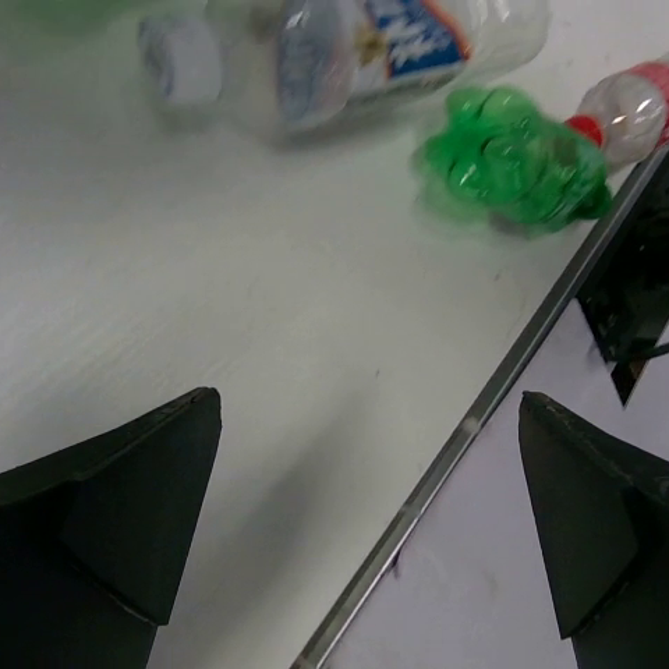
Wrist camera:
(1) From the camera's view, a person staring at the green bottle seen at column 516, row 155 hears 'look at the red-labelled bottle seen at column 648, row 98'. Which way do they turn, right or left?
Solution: Right
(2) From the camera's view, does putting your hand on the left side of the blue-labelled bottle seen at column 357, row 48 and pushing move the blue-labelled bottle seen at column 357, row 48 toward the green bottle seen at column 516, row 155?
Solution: Yes
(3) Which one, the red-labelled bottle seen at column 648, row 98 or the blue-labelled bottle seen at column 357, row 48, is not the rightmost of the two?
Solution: The blue-labelled bottle
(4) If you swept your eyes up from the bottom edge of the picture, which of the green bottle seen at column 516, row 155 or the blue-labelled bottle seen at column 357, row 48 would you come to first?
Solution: The green bottle
